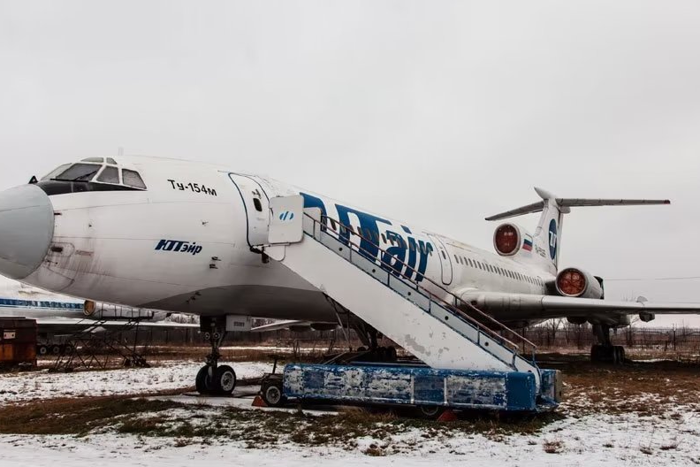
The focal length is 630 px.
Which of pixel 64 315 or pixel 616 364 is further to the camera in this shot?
pixel 64 315

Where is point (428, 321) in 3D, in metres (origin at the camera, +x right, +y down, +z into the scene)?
(1.15, 1.29, 9.24)

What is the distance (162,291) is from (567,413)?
640 centimetres

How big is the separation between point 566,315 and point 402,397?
1307 cm

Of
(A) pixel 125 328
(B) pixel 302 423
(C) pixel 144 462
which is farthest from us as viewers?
(A) pixel 125 328

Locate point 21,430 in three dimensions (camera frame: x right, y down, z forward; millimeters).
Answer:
(-4641, 2785, 9168)

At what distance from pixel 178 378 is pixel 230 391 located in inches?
239

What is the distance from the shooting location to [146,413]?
9.61 metres

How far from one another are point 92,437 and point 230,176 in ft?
16.3

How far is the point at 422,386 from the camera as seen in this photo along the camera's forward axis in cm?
863

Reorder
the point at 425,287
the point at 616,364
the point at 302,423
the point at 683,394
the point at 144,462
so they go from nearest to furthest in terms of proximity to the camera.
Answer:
the point at 144,462, the point at 302,423, the point at 683,394, the point at 425,287, the point at 616,364

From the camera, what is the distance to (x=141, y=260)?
9.40 meters

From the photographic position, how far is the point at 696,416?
856 cm

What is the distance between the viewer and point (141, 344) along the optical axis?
60417mm

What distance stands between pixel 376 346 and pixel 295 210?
12.0ft

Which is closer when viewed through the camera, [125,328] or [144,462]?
[144,462]

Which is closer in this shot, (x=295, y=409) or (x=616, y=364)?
(x=295, y=409)

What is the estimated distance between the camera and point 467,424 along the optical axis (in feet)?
26.7

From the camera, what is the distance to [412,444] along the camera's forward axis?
7.11 m

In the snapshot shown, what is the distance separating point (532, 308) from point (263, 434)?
38.6 ft

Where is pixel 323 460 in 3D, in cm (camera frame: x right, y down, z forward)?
(-27, 231, 647)

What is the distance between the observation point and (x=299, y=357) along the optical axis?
22.1 m

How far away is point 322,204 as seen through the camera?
1244cm
